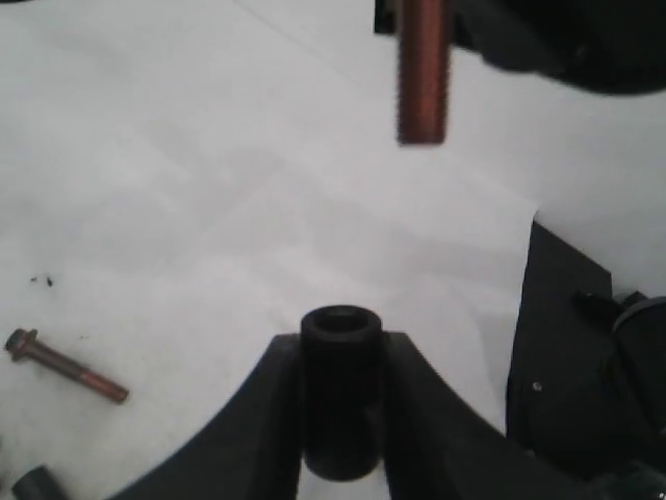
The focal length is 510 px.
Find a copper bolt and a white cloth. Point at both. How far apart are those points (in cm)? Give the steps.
Copper bolt: at (24, 344), depth ≈ 31.1 cm
White cloth: at (206, 186), depth ≈ 47.5 cm
Gap across the image ≈ 12.7 cm
Depth gap = 47.5 − 31.1 = 16.4 cm
Distance = √(gap across the image² + depth gap²) = √(12.7² + 16.4²) = 20.7 cm
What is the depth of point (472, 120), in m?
0.620
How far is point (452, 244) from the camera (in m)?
0.581
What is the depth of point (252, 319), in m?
0.397
